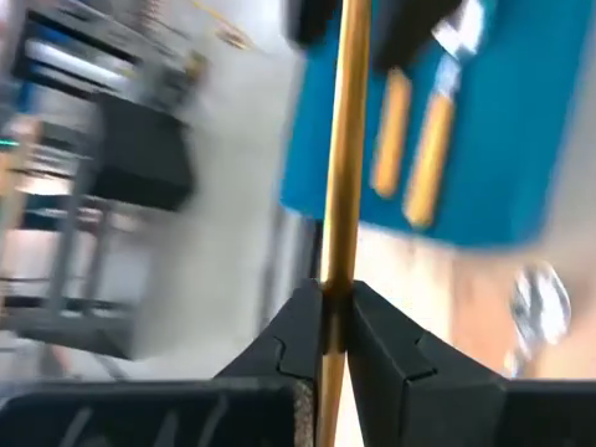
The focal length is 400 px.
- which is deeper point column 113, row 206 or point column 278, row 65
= point column 113, row 206
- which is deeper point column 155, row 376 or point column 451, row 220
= point column 155, row 376
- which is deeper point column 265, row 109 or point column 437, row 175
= point column 265, row 109
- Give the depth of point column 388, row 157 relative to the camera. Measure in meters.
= 0.33
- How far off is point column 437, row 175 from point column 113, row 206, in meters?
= 3.10
